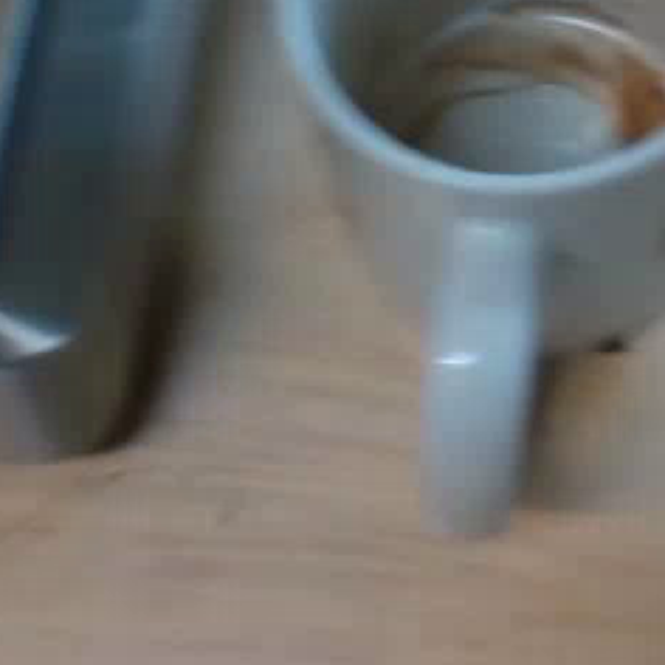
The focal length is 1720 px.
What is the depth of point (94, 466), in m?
0.361
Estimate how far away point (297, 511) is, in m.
0.352
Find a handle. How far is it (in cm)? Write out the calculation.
Position in the image: (488, 305)
Edge pixels: (428, 373), (534, 383)
Size in the image = √((534 − 428)² + (383 − 373)²) = 106 px
True size ≈ 1.7 cm
Depth = focal length × true size / size in the image = 1720 × 1.7 / 106 = 27.6 cm
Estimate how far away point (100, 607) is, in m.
0.349
